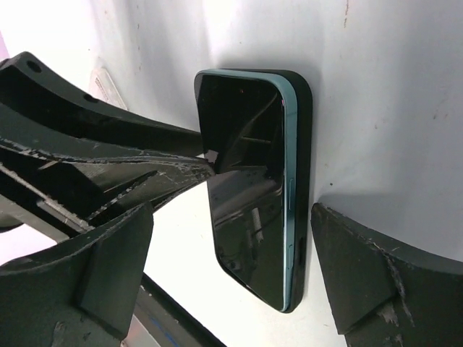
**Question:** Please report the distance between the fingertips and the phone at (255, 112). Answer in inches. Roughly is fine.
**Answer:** 2 in

